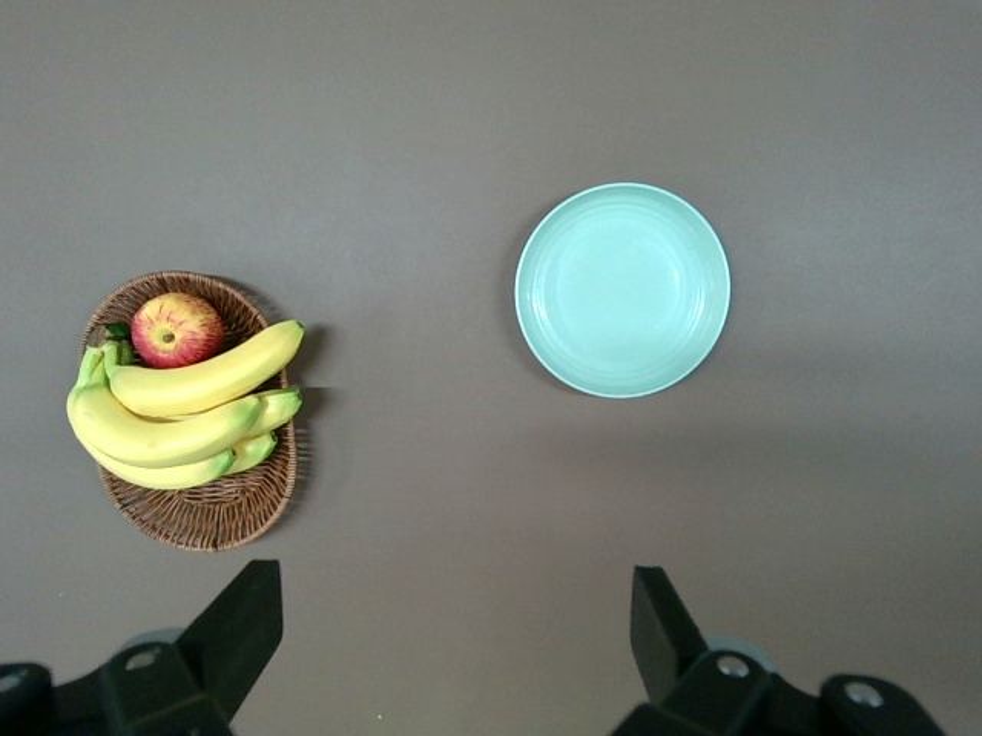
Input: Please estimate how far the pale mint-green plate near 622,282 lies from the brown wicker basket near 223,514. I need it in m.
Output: 0.466 metres
